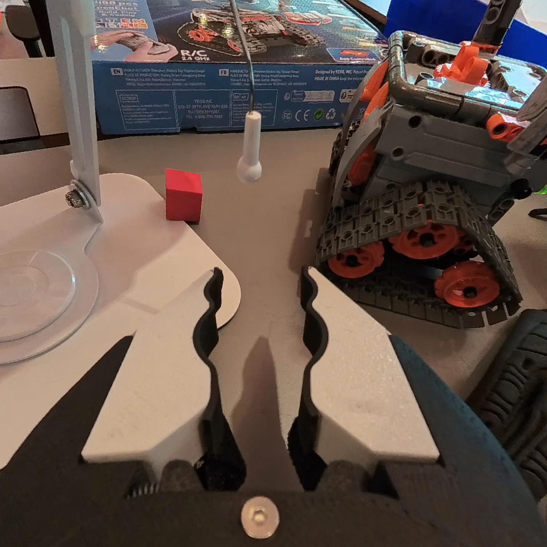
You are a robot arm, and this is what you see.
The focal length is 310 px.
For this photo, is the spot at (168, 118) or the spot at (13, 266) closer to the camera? the spot at (13, 266)
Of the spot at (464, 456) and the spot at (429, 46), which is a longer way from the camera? the spot at (429, 46)
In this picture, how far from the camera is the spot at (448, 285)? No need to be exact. approximately 8 inches
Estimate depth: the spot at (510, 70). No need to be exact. approximately 7 inches
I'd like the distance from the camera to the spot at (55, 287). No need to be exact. approximately 7 inches
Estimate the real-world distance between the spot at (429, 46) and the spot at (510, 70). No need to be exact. approximately 2 inches
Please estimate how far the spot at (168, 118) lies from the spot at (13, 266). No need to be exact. approximately 7 inches
